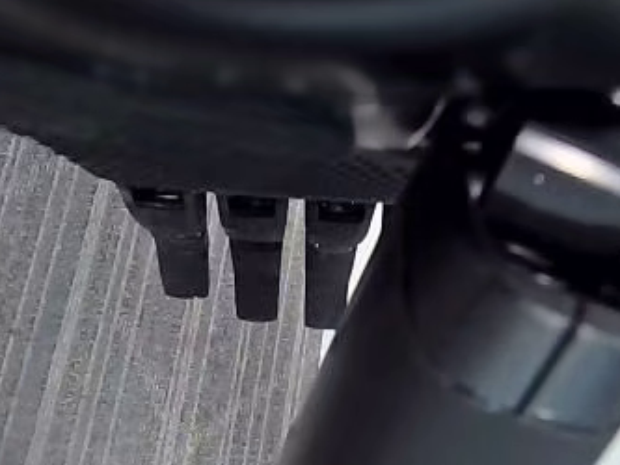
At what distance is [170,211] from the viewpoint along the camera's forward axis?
0.122 metres

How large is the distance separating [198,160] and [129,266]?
0.614 m

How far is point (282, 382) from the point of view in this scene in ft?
2.237

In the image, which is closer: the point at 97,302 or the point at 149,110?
the point at 149,110

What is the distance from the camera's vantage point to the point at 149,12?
52mm

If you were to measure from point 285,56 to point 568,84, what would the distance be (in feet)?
0.081

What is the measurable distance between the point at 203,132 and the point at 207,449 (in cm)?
61.4

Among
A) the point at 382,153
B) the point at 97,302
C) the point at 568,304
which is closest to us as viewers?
the point at 568,304

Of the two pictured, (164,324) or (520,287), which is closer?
(520,287)

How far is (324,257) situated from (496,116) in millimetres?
82

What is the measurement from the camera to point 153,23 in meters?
0.052

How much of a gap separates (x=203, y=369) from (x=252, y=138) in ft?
2.026

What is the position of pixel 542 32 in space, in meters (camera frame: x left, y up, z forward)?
(-0.019, 0.016, 0.048)

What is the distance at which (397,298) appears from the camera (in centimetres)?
5.2

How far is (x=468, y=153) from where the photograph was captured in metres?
0.053

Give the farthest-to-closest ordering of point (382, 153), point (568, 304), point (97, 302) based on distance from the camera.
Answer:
point (97, 302)
point (382, 153)
point (568, 304)

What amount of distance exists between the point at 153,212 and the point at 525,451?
93 millimetres

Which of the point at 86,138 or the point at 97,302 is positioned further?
the point at 97,302

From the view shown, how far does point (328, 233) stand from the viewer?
0.122 meters

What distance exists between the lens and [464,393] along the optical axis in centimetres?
4.7

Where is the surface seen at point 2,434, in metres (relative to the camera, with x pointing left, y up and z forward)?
(0.298, -0.196, 0.539)

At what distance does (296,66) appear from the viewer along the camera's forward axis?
0.175 ft

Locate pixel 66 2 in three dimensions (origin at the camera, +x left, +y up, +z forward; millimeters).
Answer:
(20, 18, 52)
